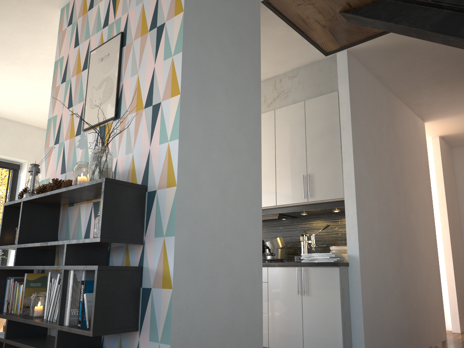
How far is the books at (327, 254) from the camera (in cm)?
353.5
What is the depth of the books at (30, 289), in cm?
240.2
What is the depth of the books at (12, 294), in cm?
256.6
